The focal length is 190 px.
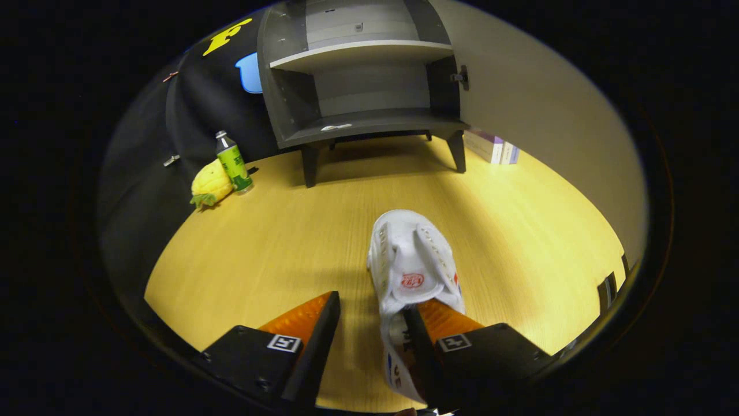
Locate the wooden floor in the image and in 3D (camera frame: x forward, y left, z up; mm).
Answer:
[277, 231], at (289, 159, -31)

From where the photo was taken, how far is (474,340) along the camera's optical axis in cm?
5.8

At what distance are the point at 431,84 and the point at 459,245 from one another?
1.657ft

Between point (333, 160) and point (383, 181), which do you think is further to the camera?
point (333, 160)

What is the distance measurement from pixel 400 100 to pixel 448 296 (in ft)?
1.952

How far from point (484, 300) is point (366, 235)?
174mm

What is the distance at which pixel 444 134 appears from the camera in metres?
0.318

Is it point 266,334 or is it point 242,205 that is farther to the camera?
point 242,205

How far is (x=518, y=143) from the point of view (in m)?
0.158

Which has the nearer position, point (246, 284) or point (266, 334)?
point (266, 334)

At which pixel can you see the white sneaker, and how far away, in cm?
[413,260], 14.3 cm

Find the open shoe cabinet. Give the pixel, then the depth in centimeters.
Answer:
(358, 86), 44.7 centimeters

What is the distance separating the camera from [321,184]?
39.8 cm

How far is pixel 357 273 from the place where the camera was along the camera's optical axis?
205mm

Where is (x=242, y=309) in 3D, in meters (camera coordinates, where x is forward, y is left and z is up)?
(0.172, 0.169, -0.139)

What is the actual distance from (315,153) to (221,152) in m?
0.260

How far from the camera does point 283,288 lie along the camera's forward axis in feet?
0.648

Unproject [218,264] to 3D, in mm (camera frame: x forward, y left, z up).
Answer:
(236, 268, -98)

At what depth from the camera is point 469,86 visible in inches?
8.06

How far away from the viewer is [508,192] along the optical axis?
0.287m
